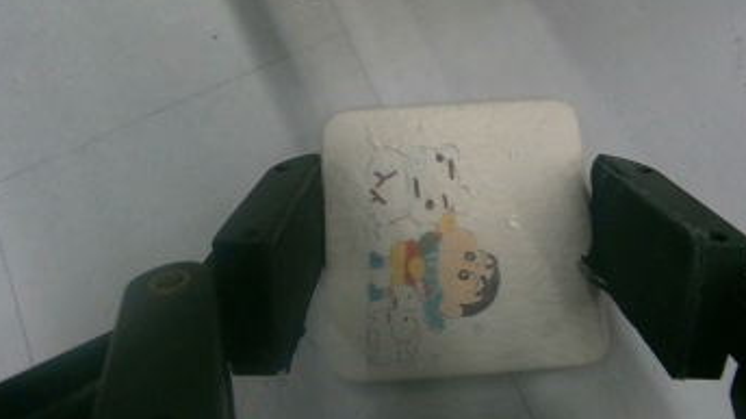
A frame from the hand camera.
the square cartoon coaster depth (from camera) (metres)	0.085
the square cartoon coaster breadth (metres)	0.050
